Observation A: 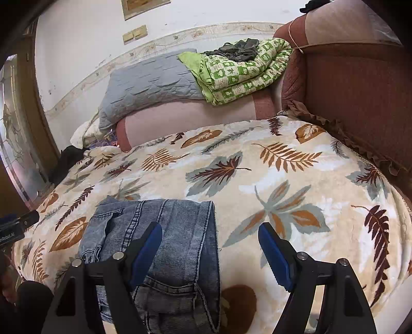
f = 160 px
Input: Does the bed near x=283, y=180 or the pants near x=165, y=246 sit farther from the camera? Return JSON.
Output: {"value": "bed"}
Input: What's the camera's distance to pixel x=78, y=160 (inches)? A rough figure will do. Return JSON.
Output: {"value_in": 29}
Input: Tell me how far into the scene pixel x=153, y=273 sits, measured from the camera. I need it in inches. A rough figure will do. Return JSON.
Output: {"value_in": 6}
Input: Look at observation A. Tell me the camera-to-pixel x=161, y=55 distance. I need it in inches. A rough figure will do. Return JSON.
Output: {"value_in": 25}
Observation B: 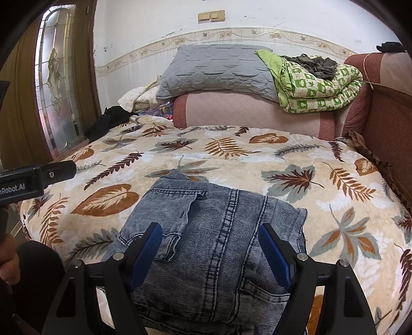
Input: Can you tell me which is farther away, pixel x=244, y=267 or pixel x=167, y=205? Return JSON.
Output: {"value": "pixel x=167, y=205"}
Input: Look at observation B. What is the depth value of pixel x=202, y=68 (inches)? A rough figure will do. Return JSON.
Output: {"value_in": 23}
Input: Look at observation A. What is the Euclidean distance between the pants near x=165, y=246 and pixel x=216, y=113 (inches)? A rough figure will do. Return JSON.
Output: {"value_in": 24}
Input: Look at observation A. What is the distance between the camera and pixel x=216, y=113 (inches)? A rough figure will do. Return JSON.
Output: {"value_in": 25}
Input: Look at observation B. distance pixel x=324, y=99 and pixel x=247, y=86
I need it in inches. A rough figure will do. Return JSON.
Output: {"value_in": 13}
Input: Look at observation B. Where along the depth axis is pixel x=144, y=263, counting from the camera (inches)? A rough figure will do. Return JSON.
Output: {"value_in": 3}
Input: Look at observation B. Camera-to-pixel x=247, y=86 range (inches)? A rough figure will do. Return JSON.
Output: {"value_in": 22}
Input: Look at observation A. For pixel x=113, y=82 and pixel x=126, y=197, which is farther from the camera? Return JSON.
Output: {"value": "pixel x=113, y=82"}
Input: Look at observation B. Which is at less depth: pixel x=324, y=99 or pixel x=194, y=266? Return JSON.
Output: {"value": "pixel x=194, y=266"}
